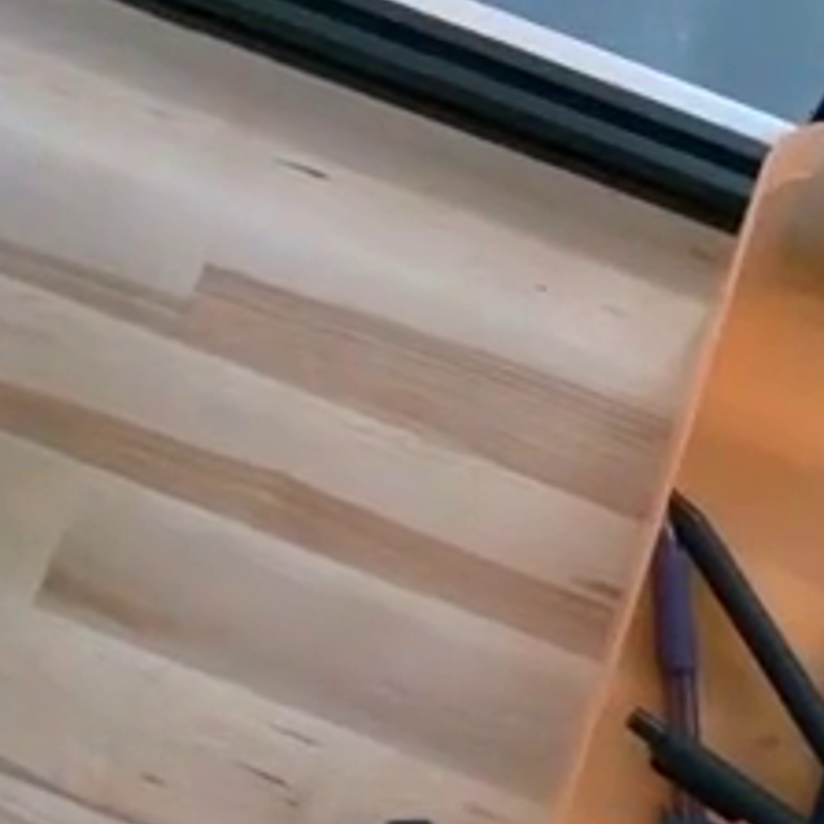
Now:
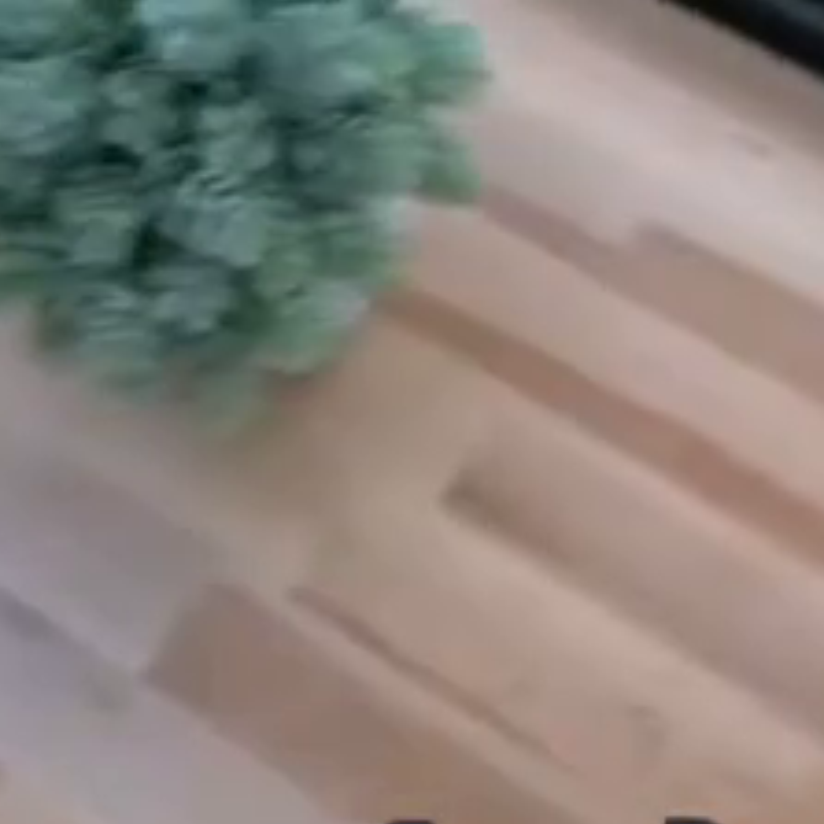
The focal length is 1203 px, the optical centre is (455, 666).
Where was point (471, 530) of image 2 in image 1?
[69, 621]
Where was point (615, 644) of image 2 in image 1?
[241, 713]
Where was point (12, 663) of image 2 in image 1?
out of view
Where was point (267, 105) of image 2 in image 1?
out of view
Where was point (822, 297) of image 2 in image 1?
[395, 317]
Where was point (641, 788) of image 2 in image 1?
out of view
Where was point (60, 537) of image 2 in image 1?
out of view
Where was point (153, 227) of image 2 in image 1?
out of view
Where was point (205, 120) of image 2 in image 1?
out of view
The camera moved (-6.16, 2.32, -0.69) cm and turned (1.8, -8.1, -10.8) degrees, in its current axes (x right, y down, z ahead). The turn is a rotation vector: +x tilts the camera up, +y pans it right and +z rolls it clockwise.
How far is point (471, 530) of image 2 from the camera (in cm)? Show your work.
Same point in image 1: (69, 621)
Lens distortion: small
With the camera's turn undone = (69, 621) rotated by (-1.8, 8.1, 10.8) degrees = (260, 606)
Parallax in x = 260 - 471 = -211 px
Pixels from centre = 260 - 455 = -195 px
Depth = (focal length × move right - pixels from centre × move ahead) / parallax = (1203 × (-6.16) - (-195) × (-0.69)) / (-211) = (-7410.48 - 134.55) / (-211) = -7545.03 / (-211) = 35.8 cm
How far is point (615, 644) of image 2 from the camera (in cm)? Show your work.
Same point in image 1: (241, 713)
Lens distortion: small
With the camera's turn undone = (241, 713) rotated by (-1.8, 8.1, 10.8) degrees = (404, 725)
Parallax in x = 404 - 615 = -211 px
Pixels from centre = 404 - 455 = -51 px
Depth = (focal length × move right - pixels from centre × move ahead) / parallax = (1203 × (-6.16) - (-51) × (-0.69)) / (-211) = (-7410.48 - 35.19) / (-211) = -7445.67 / (-211) = 35.3 cm
